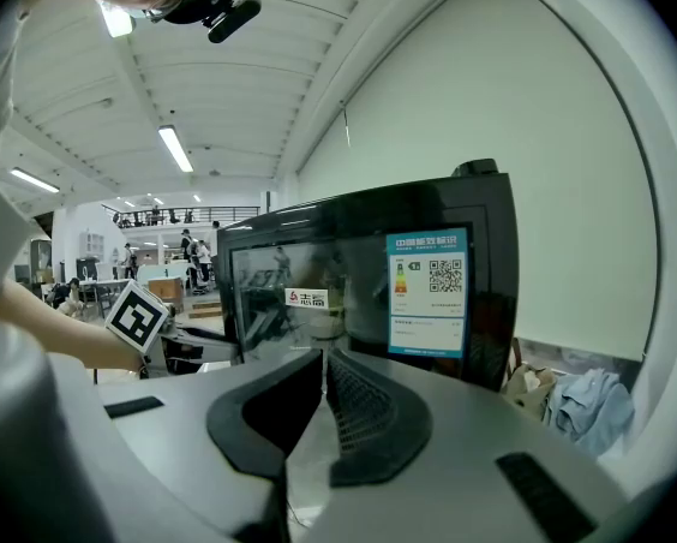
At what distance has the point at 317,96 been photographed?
4.653ft

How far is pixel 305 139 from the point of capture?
2.051 meters

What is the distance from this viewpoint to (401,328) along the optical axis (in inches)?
6.35

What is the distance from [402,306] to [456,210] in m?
0.094

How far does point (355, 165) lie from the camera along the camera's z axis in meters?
1.458

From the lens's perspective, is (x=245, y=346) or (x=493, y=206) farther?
(x=245, y=346)

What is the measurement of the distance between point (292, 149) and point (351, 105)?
1297 millimetres

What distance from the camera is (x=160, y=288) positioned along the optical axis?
2638 millimetres

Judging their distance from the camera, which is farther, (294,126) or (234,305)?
(294,126)

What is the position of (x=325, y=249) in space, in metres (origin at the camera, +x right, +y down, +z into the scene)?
(-0.013, -0.023, 0.185)

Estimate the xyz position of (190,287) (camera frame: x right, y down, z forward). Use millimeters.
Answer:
(-3644, 444, 3682)

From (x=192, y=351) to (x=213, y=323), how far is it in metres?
3.113

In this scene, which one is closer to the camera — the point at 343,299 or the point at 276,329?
the point at 343,299

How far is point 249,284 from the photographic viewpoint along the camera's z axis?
0.793ft

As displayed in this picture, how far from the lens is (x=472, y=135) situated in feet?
2.017

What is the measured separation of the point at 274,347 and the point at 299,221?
17.3 cm

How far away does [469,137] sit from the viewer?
24.74 inches

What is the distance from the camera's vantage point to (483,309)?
13.0 centimetres

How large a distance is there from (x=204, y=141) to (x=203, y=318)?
9.738 ft

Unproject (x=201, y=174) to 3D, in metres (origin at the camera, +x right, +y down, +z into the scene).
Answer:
(-2.773, -1.941, 2.808)

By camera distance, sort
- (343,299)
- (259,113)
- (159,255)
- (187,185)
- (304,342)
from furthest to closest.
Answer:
(159,255), (187,185), (259,113), (304,342), (343,299)

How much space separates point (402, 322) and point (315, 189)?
2468 mm

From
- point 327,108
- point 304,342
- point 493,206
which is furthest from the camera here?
point 327,108
